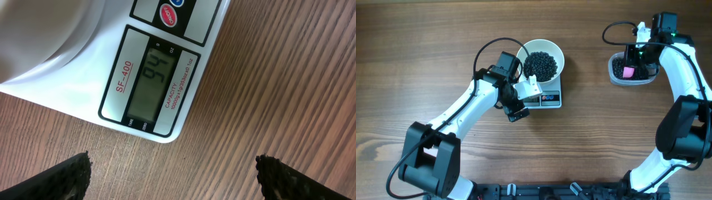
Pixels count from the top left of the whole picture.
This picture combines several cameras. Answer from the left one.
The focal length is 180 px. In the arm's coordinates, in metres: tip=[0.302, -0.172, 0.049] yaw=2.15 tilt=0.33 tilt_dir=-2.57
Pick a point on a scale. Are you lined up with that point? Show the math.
Scale: pixel (67, 78)
Where the gripper would land: (177, 136)
Gap right in the image ≈ -0.075 m
Gap up in the image ≈ 0.044 m
Image right, in the arm's axes = (cos(yaw), sin(yaw)) = (cos(2.15), sin(2.15)) = (-0.547, 0.837)
Image up, in the arm's axes = (-sin(yaw), cos(yaw)) = (-0.837, -0.547)
Move = gap right · image right + gap up · image up = -0.075 · (-0.547, 0.837) + 0.044 · (-0.837, -0.547) = (0.004, -0.087) m
New position = tip + move = (0.302, -0.172) + (0.004, -0.087) = (0.306, -0.259) m
Distance to move = √(0.004² + (-0.087)²) = 0.087 m
Lined up (within 0.02 m)? 0.087 ≥ 0.02, so no
